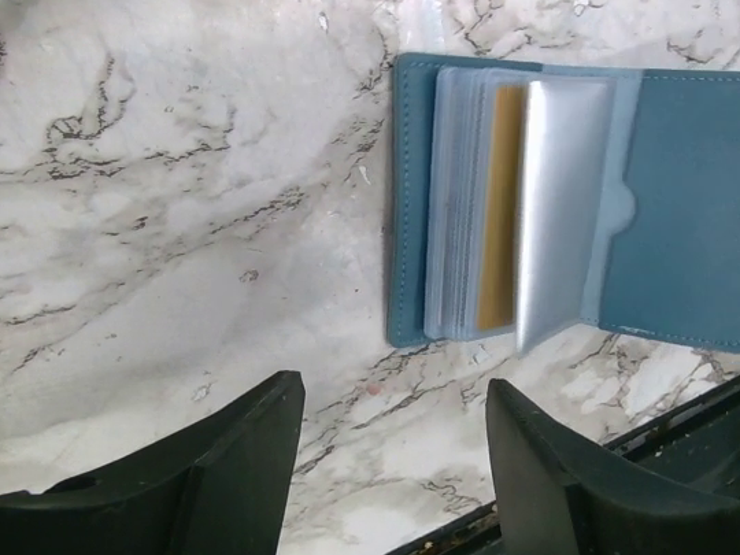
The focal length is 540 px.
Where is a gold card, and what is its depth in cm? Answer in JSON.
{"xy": [498, 255], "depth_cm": 19.2}
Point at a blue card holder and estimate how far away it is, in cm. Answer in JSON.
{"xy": [714, 143], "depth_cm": 19.6}
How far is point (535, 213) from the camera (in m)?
0.183
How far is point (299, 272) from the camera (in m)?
0.183
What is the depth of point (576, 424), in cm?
28.1
